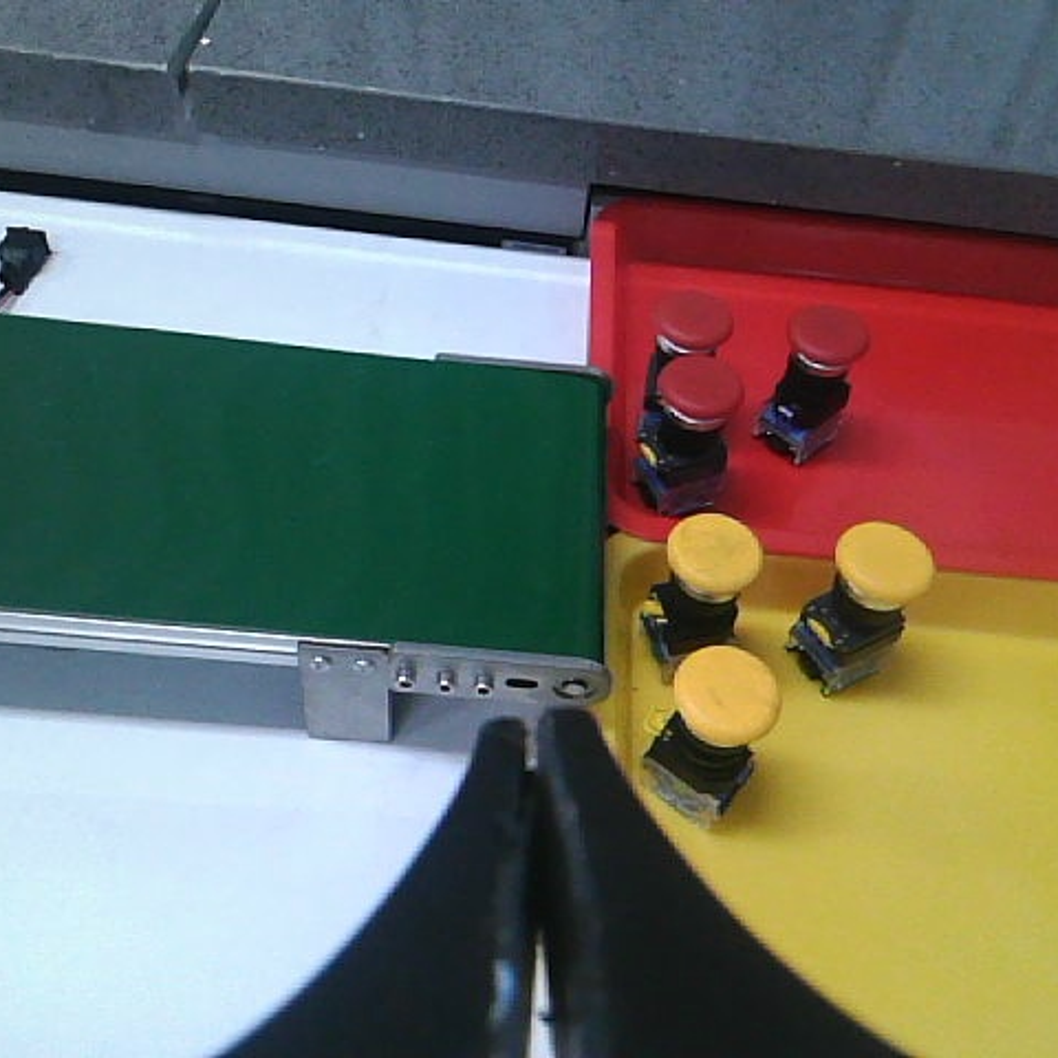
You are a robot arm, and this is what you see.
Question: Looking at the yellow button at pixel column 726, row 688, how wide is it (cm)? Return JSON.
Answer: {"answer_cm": 3.6}

